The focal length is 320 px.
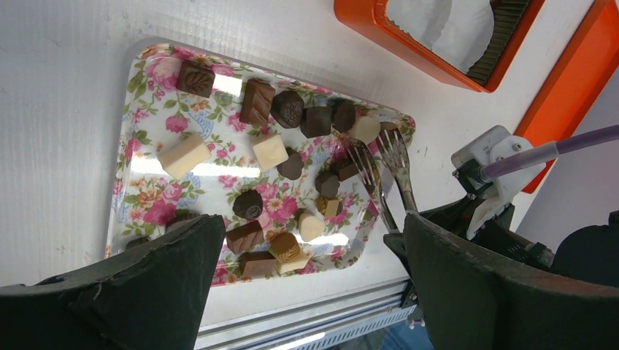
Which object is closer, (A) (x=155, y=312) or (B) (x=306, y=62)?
(A) (x=155, y=312)

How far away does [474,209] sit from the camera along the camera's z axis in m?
0.245

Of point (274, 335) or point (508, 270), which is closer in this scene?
point (508, 270)

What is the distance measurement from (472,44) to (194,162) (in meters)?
0.333

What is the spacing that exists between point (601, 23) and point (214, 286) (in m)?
0.713

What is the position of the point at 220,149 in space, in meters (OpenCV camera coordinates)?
(-0.079, -0.024, 0.270)

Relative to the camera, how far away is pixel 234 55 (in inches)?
9.62

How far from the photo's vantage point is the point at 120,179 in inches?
9.07

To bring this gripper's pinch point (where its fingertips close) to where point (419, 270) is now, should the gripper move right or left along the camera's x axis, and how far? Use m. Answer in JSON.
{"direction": "right", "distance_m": 0.044}

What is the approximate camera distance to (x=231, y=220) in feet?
1.011

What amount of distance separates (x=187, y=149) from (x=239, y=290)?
7.62 inches

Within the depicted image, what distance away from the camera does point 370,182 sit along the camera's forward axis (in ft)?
1.215

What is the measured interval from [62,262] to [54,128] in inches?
4.34

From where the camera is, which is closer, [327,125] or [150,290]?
[150,290]

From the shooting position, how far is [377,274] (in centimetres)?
51.3

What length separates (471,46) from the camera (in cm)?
36.4

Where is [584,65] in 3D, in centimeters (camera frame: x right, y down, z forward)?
(48.8, -20.4, 56.4)

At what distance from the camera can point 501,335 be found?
0.233ft

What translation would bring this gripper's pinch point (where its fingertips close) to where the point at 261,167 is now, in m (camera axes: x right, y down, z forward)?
(-0.045, -0.028, 0.131)

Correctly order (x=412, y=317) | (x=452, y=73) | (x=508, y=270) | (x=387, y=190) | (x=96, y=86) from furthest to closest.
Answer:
(x=412, y=317)
(x=387, y=190)
(x=452, y=73)
(x=96, y=86)
(x=508, y=270)

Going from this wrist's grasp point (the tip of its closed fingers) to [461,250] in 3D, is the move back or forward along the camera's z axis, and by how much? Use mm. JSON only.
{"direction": "back", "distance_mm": 55}

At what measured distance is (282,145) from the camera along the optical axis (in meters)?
0.281

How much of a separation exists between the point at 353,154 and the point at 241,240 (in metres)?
0.151

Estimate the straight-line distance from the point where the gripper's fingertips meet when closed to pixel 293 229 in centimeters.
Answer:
21.3

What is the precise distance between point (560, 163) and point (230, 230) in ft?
2.595

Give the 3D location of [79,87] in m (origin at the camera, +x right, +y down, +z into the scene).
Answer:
(-0.152, -0.059, 0.203)

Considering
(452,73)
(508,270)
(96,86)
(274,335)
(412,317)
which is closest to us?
(508,270)
